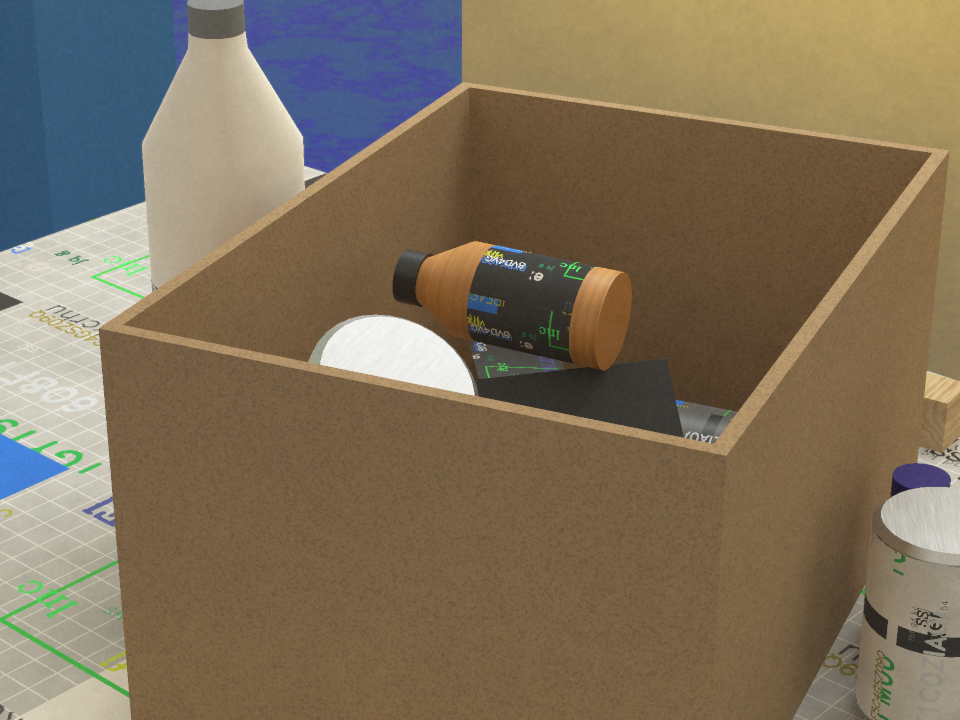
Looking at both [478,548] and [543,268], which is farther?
[543,268]

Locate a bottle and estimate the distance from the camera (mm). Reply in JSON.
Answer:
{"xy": [520, 301], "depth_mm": 1101}

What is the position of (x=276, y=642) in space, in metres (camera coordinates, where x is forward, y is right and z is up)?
(0.990, -0.096, -0.133)

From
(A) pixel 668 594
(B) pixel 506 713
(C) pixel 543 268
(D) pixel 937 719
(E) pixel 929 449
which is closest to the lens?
(A) pixel 668 594

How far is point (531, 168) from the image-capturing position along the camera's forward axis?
128.4 cm

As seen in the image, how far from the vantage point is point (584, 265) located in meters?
1.110

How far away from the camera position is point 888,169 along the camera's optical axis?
1.189 meters

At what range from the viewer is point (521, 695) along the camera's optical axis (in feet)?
3.087

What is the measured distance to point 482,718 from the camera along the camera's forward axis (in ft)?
3.135

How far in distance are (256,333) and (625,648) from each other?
0.286m

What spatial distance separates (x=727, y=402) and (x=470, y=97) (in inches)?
9.63

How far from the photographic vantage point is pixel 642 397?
1113 mm

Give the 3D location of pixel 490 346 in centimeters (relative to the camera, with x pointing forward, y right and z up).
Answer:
(128.0, 0.6, 0.8)

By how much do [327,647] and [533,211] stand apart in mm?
403

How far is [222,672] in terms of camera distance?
101.2 centimetres

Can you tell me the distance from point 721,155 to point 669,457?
0.407m

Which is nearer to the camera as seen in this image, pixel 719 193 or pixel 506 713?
pixel 506 713

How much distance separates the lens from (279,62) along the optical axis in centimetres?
423.9
